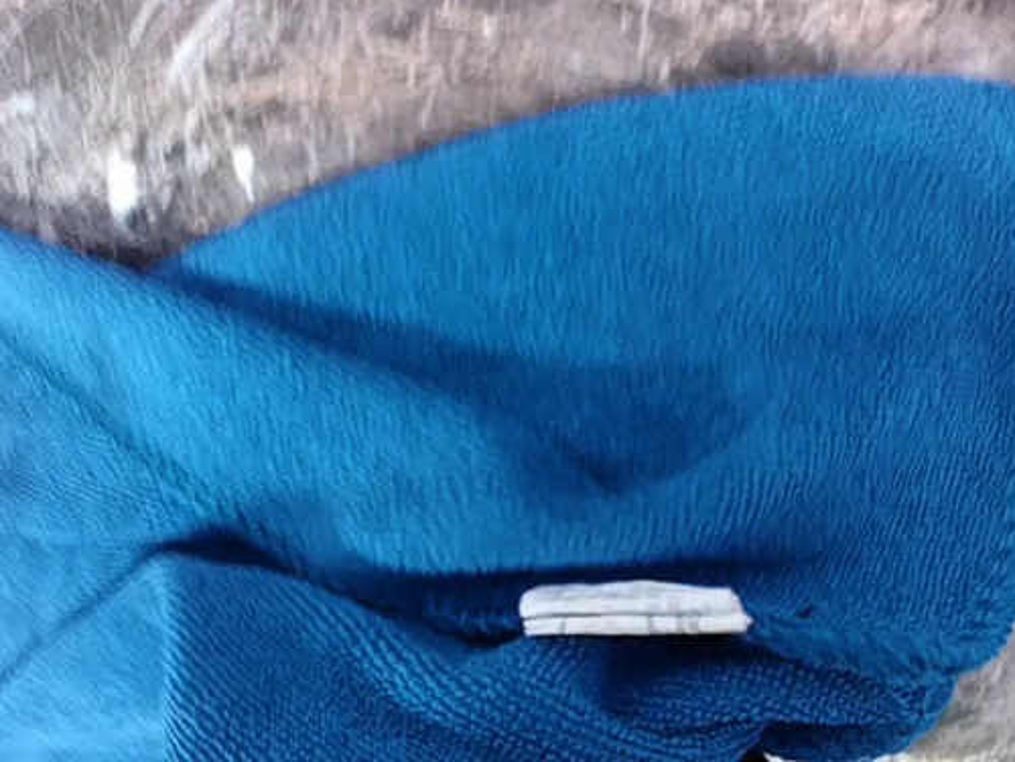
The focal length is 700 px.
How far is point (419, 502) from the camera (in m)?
0.10
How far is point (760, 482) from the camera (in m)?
0.09
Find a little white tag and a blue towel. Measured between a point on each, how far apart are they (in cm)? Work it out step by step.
Little white tag: at (638, 608), depth ≈ 8.9 cm
Blue towel: at (711, 338), depth ≈ 9.2 cm
Difference across the image ≈ 3.7 cm
Depth difference = 9.2 − 8.9 = 0.3 cm
Straight-line distance = √(difference across the image² + depth difference²) = √(3.7² + 0.3²) = 3.7 cm
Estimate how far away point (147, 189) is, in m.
0.11
